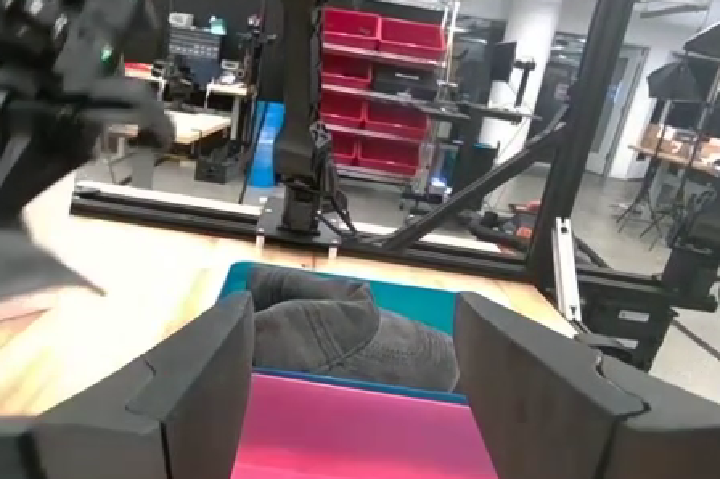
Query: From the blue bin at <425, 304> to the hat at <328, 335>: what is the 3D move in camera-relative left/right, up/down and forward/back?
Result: Left: 10cm, down: 0cm, back: 14cm
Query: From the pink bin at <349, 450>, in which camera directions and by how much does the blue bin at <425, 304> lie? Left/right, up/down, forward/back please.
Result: Right: 9cm, up: 8cm, forward: 18cm
